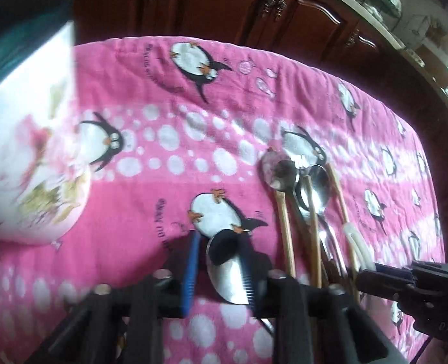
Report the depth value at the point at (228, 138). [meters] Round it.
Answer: 0.16m
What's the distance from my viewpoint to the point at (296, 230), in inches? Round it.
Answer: 6in
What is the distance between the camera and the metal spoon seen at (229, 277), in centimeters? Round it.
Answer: 11cm
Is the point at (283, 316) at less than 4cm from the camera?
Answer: no
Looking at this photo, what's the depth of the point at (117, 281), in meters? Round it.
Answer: 0.10m
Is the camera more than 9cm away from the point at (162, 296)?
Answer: no
